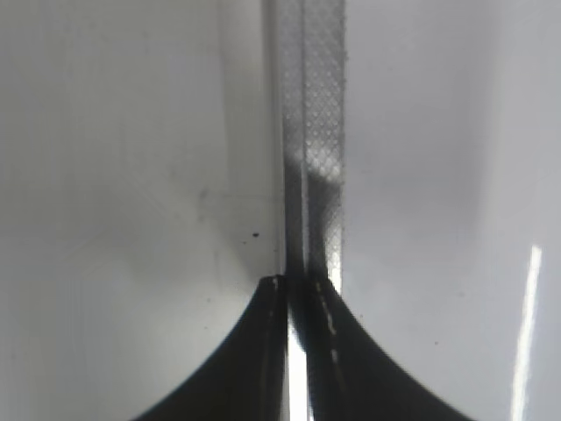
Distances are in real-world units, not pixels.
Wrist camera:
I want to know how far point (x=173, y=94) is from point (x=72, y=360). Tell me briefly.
About 82mm apart.
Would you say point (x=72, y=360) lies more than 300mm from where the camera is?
No
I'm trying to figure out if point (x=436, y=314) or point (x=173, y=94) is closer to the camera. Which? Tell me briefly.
Point (x=173, y=94), it seems.
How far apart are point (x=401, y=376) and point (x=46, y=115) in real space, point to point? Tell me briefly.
Just about 98mm.
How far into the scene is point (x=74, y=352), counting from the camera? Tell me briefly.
Around 125mm.
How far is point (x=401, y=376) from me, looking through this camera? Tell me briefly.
I'd say 73mm.
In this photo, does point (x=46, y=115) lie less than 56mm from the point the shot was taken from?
No
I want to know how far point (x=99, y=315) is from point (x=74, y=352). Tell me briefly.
Straight line: 14mm.
